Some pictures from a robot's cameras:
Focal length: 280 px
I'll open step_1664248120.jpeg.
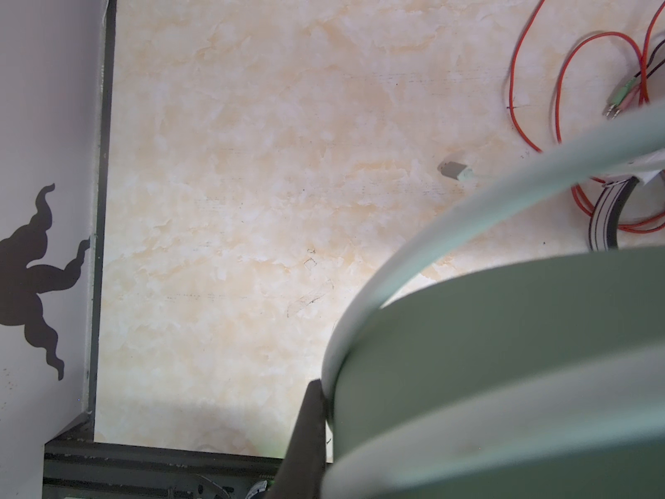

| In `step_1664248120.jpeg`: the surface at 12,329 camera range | 13.5 inches |
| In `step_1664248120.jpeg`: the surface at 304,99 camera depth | 14.1 inches |
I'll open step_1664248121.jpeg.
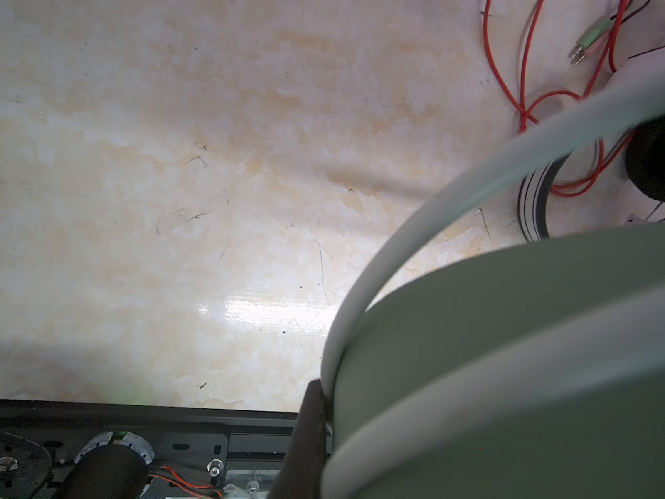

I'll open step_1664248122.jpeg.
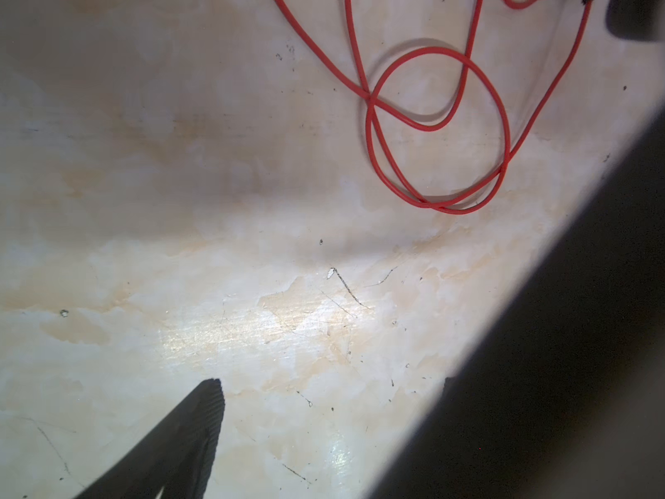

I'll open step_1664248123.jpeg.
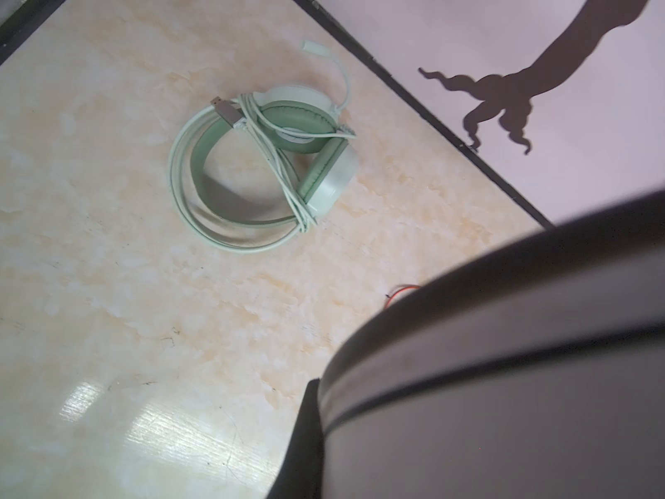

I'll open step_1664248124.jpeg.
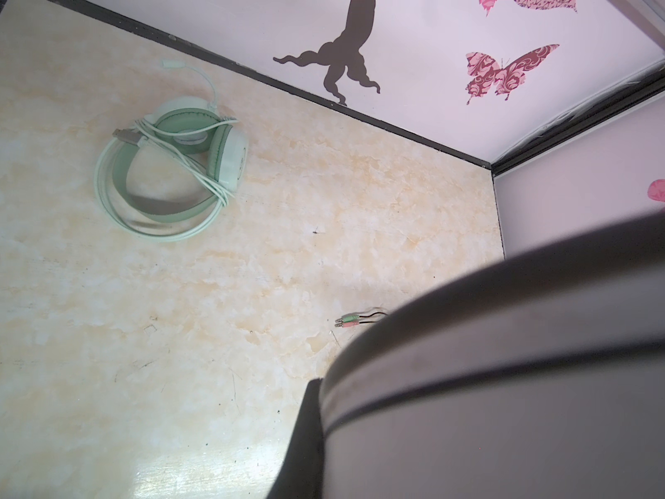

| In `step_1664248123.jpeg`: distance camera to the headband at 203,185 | 13.4 inches |
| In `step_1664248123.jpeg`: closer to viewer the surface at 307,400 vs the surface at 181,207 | The surface at 307,400 |
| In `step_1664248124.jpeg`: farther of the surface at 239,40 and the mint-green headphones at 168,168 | The surface at 239,40 |
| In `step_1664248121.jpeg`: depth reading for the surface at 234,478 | 12.1 inches |
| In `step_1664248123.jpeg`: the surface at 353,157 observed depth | 13.0 inches |
